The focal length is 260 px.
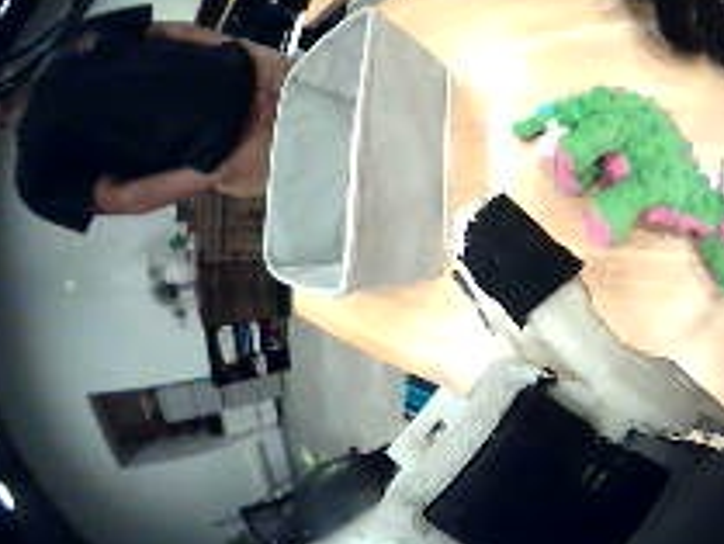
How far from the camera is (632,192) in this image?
0.129m

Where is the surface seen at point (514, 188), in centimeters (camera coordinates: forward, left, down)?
(26.6, -17.9, -9.8)

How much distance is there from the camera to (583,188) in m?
0.188

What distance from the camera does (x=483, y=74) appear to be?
0.272 m

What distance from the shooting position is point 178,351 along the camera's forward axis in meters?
2.325

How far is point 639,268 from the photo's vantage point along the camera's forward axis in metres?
0.167

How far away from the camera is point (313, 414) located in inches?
100.84

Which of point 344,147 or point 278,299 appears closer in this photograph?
point 344,147

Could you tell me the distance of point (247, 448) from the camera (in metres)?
3.021

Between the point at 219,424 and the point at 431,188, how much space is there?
3.722m

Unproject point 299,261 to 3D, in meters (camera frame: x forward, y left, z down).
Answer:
(0.465, 0.111, -0.017)

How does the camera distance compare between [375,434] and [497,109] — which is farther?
[375,434]

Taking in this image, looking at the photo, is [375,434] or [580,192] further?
[375,434]

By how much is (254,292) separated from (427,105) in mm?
2471

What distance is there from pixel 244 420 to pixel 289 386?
34.61 inches

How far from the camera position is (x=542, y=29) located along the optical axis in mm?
193

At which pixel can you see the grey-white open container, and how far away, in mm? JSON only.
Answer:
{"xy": [358, 150], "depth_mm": 236}

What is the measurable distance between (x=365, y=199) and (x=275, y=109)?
0.522 m
